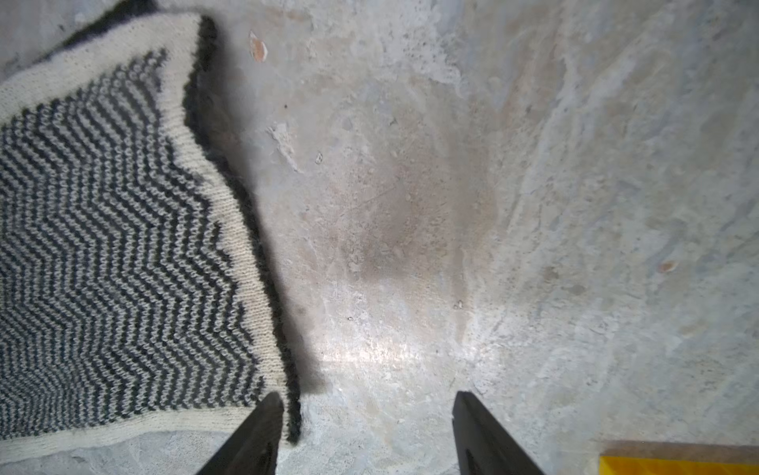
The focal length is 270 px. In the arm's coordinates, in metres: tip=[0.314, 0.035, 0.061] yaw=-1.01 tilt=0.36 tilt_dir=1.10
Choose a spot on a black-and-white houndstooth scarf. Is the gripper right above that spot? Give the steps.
Black-and-white houndstooth scarf: pixel (143, 339)
Where the gripper would land: (388, 334)
Error right in the image ≈ -0.159 m
Error up in the image ≈ -0.017 m
Image right, in the arm's axes = (cos(yaw), sin(yaw)) = (cos(-1.01), sin(-1.01)) = (0.532, -0.847)
Image up, in the arm's axes = (-sin(yaw), cos(yaw)) = (0.847, 0.532)
Move = error right * image right + error up * image up = -0.159 * (0.532, -0.847) + (-0.017) * (0.847, 0.532) = (-0.099, 0.126) m
Target = tip + move = (0.314, 0.035) + (-0.099, 0.126) = (0.215, 0.161) m
Distance to move = sqrt((-0.099)^2 + 0.126^2) = 0.160 m
Lined up (within 0.02 m)? 0.160 >= 0.02, so no
